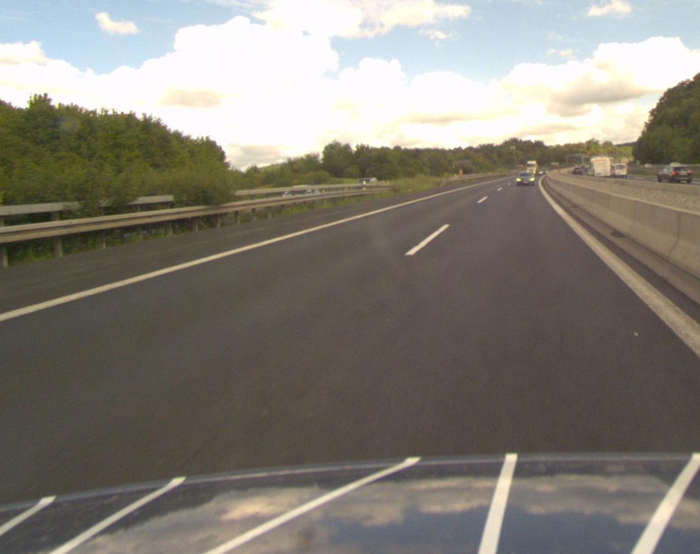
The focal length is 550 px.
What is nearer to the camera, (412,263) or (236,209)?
(412,263)

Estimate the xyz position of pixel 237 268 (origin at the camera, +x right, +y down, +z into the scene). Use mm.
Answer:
(-1886, -233, 11618)

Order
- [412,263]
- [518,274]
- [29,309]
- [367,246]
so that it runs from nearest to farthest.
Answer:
1. [518,274]
2. [29,309]
3. [412,263]
4. [367,246]

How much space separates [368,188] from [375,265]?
28.6m

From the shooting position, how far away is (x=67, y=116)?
61015mm

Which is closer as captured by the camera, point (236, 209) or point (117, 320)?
point (117, 320)

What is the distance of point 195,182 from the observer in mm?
19711

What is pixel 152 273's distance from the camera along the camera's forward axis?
1154cm

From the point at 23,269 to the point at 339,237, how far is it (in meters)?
6.53

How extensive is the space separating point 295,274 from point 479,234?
235 inches

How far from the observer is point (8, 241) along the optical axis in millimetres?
13489

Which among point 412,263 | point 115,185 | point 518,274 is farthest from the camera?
point 115,185

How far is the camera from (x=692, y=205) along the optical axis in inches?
454

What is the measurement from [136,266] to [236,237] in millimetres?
4803

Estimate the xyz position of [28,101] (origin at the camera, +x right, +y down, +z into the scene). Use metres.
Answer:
(-29.67, -17.62, 63.17)

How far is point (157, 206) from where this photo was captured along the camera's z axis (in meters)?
18.2

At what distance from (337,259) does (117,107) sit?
212ft

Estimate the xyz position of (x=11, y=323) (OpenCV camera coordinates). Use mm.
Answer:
(-3822, 436, 8392)

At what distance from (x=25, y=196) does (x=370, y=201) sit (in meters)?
19.9

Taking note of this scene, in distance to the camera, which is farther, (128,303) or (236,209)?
(236,209)

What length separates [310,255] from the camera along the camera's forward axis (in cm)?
1257

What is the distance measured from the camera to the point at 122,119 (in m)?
69.1

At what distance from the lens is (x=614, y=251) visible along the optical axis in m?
10.4
